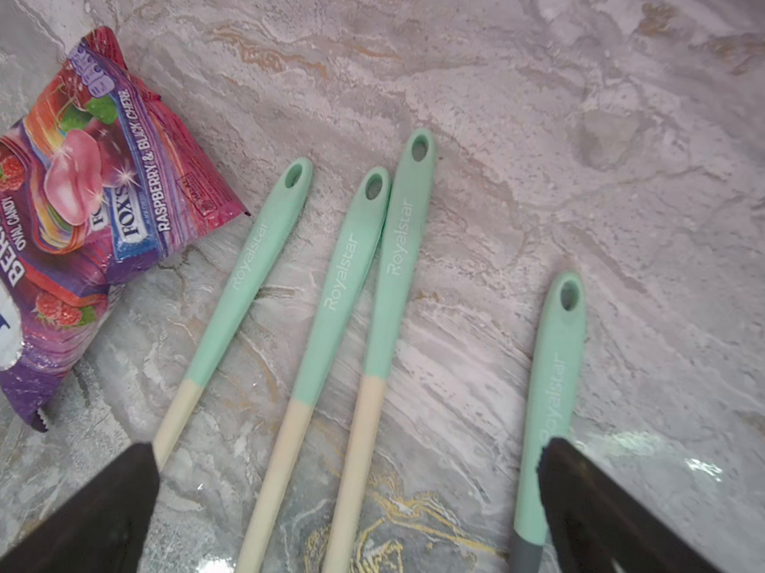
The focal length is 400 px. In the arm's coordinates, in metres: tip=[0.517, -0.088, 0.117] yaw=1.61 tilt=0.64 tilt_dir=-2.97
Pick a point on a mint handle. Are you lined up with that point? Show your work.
Mint handle: at (555, 371)
Going straight down, the gripper lands at: (369, 385)
Gap right in the image: about 0.081 m
Gap up in the image: about 0.008 m
Image right, in the arm's axes = (cos(yaw), sin(yaw)) = (cos(1.61), sin(1.61)) = (-0.039, 0.999)
Image up, in the arm's axes = (-sin(yaw), cos(yaw)) = (-0.999, -0.039)
Move = gap right * image right + gap up * image up = 0.081 * (-0.039, 0.999) + 0.008 * (-0.999, -0.039) = (-0.011, 0.081) m
Target = tip + move = (0.517, -0.088) + (-0.011, 0.081) = (0.506, -0.007) m
Distance to move = sqrt((-0.011)^2 + 0.081^2) = 0.082 m
Lined up (within 0.02 m)? 0.082 >= 0.02, so no
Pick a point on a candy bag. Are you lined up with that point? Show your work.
Candy bag: at (61, 217)
Going straight down, the gripper lands at: (369, 385)
Gap right in the image: about -0.142 m
Gap up in the image: about 0.073 m
Image right, in the arm's axes = (cos(yaw), sin(yaw)) = (cos(1.61), sin(1.61)) = (-0.039, 0.999)
Image up, in the arm's axes = (-sin(yaw), cos(yaw)) = (-0.999, -0.039)
Move = gap right * image right + gap up * image up = -0.142 * (-0.039, 0.999) + 0.073 * (-0.999, -0.039) = (-0.067, -0.145) m
Target = tip + move = (0.517, -0.088) + (-0.067, -0.145) = (0.450, -0.233) m
Distance to move = sqrt((-0.067)^2 + (-0.145)^2) = 0.160 m
Lined up (within 0.02 m)? 0.160 >= 0.02, so no
